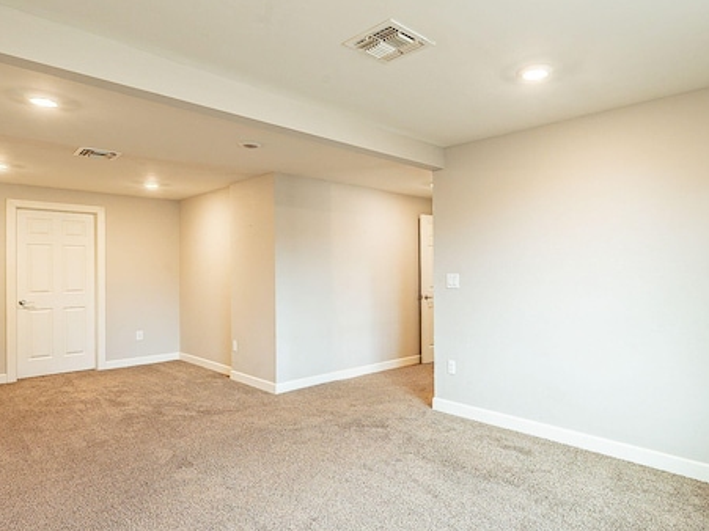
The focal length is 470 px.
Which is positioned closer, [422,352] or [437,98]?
[437,98]

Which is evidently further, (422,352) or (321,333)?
(422,352)

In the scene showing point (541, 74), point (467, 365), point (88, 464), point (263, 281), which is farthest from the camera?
point (263, 281)

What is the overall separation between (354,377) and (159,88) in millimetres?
3926

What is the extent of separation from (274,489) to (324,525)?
1.71ft

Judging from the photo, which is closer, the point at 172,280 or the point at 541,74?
the point at 541,74

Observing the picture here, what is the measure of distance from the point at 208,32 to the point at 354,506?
2.47 meters

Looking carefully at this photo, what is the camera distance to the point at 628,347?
9.80ft

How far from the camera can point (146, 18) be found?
210 cm

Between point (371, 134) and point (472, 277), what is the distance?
4.72ft

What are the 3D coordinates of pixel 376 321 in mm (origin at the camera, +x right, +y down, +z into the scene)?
(294, 708, 5933)

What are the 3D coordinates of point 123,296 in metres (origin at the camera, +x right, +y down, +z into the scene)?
(-3.11, 0.42, 6.61)

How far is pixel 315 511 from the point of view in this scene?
2486 mm

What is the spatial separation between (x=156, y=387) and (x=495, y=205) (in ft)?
13.6

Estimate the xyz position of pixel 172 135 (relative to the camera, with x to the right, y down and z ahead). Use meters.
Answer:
(-1.37, -0.98, 3.69)

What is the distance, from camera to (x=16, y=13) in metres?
2.06

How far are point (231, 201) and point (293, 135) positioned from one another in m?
2.73

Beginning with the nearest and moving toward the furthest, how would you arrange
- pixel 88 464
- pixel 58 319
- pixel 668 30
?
pixel 668 30 → pixel 88 464 → pixel 58 319

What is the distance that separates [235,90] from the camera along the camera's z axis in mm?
2747

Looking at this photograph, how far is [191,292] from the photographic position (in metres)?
6.83

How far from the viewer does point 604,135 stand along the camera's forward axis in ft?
10.1

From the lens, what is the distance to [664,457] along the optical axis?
2807mm

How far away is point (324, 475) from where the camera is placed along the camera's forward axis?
293 cm
